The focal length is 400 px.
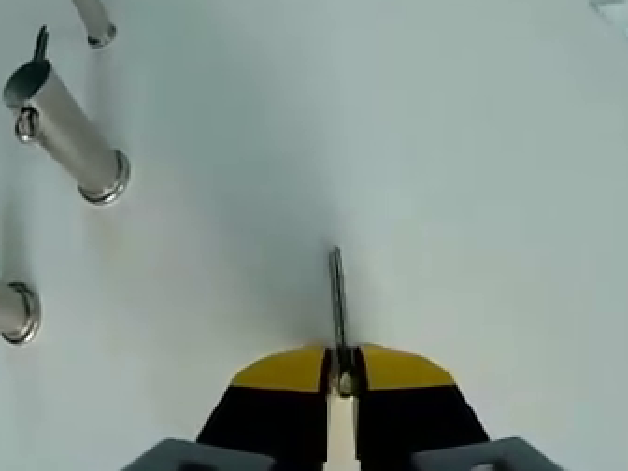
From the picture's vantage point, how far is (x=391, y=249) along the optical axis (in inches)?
5.68

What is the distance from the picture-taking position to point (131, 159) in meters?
0.156

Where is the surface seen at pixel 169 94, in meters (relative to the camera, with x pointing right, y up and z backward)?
(-0.069, 0.064, -0.168)

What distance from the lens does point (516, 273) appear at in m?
0.141

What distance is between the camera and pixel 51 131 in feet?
0.334

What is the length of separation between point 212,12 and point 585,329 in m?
0.241

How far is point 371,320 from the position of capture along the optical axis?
0.136 m

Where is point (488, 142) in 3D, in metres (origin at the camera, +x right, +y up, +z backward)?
(0.078, 0.039, -0.160)

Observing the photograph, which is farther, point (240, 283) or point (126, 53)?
point (126, 53)

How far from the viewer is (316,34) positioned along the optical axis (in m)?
0.181

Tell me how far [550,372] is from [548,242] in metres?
0.054

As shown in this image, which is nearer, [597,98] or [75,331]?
[75,331]

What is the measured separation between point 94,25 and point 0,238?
12.0cm

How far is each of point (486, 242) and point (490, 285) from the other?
1.7 centimetres

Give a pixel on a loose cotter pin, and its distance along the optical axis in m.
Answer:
(339, 286), 0.139 m

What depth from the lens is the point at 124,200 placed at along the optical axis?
150mm

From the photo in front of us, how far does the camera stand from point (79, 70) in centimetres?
17.5

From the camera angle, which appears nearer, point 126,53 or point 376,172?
point 376,172
